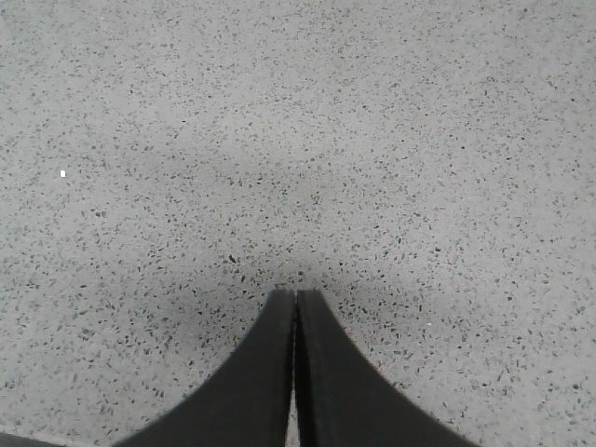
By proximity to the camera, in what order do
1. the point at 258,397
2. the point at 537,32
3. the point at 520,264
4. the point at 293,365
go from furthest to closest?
the point at 537,32, the point at 520,264, the point at 293,365, the point at 258,397

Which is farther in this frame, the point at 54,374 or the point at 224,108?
the point at 224,108

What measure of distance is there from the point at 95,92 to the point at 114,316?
0.16 metres

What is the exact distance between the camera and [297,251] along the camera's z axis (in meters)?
0.27

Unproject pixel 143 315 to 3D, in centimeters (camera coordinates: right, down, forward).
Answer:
(-8.1, 5.5, 24.8)

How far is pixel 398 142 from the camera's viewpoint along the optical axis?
29.9 cm

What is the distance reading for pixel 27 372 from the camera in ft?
0.77

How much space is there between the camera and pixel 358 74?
0.32m

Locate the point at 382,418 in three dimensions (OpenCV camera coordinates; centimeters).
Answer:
(1.2, 2.8, 6.3)

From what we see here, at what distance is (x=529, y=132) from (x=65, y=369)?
30.9cm

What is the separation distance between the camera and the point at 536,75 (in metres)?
0.33

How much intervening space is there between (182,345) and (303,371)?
0.562 ft

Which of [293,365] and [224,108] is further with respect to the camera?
[224,108]

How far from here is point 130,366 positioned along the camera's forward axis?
9.33 inches

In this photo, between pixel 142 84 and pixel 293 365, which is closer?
pixel 293 365

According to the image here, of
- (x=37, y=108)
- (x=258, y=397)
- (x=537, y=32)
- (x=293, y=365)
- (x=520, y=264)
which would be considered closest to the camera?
(x=258, y=397)

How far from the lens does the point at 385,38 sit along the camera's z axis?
33.8cm

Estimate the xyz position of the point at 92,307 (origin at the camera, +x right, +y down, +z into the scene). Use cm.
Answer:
(-10.9, 5.1, 25.0)

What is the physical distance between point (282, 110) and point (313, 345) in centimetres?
24.3

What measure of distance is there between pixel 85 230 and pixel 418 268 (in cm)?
19.4

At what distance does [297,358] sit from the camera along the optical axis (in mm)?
97

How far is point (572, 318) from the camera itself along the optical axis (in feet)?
0.82

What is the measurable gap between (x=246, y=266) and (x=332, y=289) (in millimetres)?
51
